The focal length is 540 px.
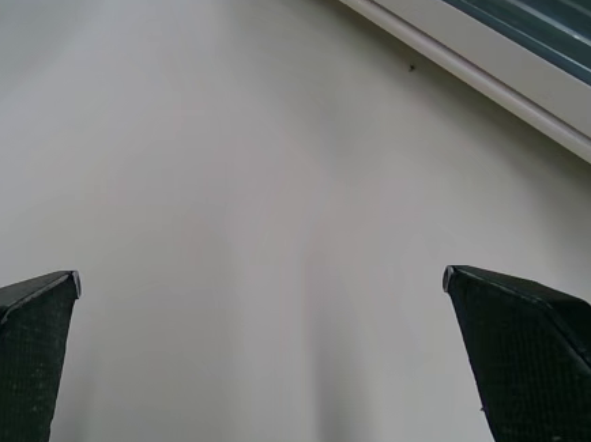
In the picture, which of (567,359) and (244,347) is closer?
(567,359)

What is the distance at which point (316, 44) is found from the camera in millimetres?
294

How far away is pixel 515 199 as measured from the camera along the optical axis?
0.218 metres

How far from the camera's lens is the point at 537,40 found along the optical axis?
0.236 metres

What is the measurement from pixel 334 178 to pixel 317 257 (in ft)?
0.140

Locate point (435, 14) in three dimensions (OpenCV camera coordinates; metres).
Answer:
(0.058, -0.087, 0.235)

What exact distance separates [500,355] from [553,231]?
0.136 m

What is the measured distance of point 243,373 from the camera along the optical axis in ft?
0.554

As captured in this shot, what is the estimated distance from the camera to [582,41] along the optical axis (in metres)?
0.234

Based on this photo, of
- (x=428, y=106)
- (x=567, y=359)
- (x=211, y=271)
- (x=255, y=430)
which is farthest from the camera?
(x=428, y=106)

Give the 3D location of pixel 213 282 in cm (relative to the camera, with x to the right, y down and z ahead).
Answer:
(-3.0, 2.2, 19.2)

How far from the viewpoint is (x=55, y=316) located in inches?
3.38

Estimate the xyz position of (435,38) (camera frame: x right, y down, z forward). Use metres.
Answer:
(0.059, -0.078, 0.240)

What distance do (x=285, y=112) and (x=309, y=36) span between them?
0.217ft

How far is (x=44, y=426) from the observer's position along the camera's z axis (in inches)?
3.12

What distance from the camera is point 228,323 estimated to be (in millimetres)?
181

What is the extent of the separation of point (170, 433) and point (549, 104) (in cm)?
17.3

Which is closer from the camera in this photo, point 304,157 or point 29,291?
point 29,291

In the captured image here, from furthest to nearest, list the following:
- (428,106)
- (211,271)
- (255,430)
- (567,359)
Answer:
(428,106), (211,271), (255,430), (567,359)

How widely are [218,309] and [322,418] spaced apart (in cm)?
5.1

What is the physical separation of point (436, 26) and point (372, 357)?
0.145 meters

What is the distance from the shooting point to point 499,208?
0.215 m

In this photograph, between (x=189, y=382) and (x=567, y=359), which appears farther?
(x=189, y=382)
